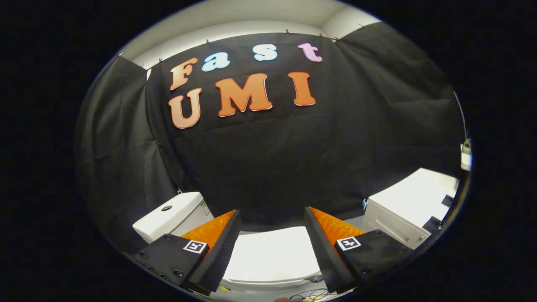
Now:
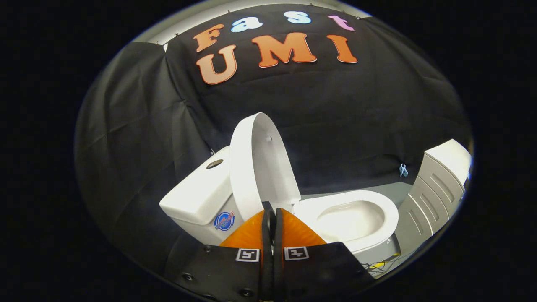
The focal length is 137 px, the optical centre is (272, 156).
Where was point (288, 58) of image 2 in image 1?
[245, 106]
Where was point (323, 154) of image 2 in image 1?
[278, 198]
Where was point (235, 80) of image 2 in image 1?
[199, 127]
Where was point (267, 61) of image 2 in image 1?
[226, 109]
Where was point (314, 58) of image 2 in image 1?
[270, 105]
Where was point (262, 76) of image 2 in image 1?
[222, 124]
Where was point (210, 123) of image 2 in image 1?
[178, 164]
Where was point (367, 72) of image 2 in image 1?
[325, 113]
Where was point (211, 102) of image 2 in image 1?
[179, 144]
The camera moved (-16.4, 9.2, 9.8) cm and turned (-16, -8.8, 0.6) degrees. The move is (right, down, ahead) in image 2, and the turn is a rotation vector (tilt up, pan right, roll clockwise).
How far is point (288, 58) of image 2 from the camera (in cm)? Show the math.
Same point in image 1: (245, 106)
Lens distortion: too large to triangulate
Depth by eye ≈ 65.4 cm
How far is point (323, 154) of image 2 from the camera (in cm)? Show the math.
Same point in image 1: (278, 198)
Lens distortion: too large to triangulate
Depth by eye ≈ 95.2 cm
